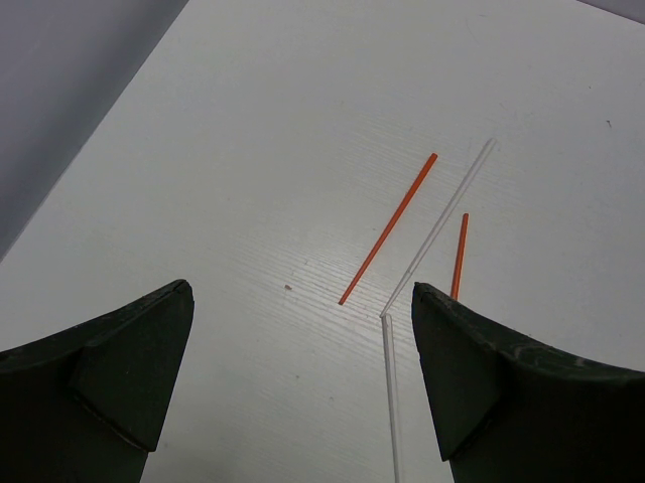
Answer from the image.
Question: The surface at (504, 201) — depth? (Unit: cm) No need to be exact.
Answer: About 41 cm

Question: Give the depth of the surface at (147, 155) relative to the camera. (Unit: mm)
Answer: About 402 mm

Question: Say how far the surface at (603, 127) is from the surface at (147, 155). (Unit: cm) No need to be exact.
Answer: About 50 cm

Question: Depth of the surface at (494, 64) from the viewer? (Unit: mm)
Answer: About 461 mm

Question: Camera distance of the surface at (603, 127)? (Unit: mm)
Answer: About 441 mm

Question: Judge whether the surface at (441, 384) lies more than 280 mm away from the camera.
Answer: No

